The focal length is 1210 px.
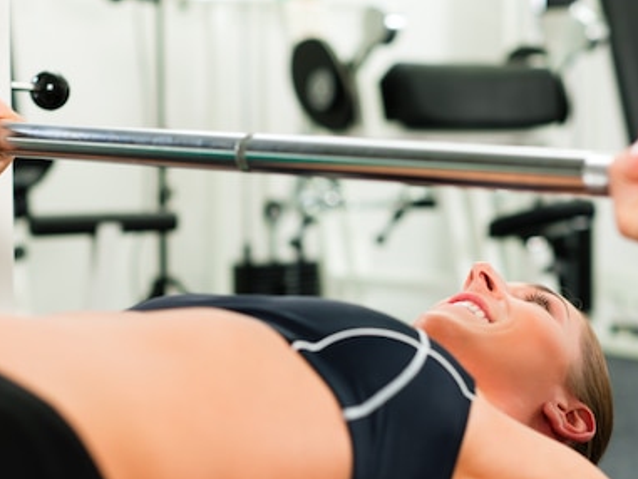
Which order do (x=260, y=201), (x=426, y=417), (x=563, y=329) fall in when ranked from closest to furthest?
(x=426, y=417), (x=563, y=329), (x=260, y=201)

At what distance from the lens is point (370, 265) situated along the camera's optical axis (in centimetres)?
502

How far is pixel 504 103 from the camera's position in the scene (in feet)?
13.8

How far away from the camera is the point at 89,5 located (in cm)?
461

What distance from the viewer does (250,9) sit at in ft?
16.4

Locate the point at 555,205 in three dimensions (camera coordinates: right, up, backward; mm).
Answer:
(827, 120, -4223)

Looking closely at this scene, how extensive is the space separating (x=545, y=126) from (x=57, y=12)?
1.86 m

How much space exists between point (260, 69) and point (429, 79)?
3.56ft

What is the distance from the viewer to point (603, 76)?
551cm

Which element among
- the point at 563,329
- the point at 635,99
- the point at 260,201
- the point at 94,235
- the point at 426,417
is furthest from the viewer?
the point at 260,201

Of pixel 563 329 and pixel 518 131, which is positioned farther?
pixel 518 131

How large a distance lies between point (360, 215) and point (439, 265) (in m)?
0.55

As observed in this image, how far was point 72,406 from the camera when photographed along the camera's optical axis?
0.92 meters

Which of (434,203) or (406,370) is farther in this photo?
(434,203)

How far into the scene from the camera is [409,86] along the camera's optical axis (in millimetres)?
4135

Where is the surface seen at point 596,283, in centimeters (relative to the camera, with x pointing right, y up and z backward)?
(115, -18, -500)

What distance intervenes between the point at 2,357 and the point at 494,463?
491mm

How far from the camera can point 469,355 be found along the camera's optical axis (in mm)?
1414

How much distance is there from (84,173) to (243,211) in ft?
2.15

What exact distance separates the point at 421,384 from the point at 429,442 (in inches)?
2.2

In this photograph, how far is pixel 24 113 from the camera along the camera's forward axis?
11.0 ft

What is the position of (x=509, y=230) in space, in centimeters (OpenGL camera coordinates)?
(65, 3, -413)

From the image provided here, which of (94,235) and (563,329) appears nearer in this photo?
(563,329)
